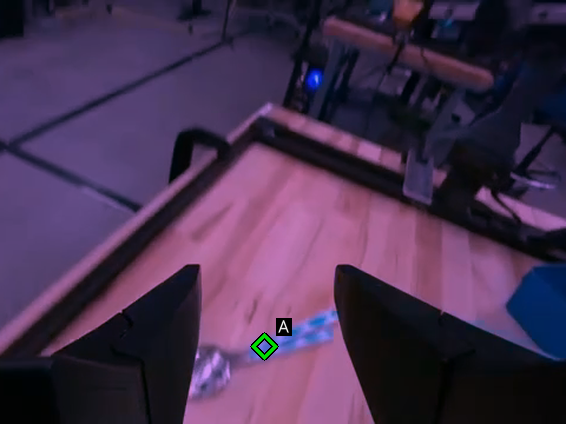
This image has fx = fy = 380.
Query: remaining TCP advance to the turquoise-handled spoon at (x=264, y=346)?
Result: 21.7 centimeters
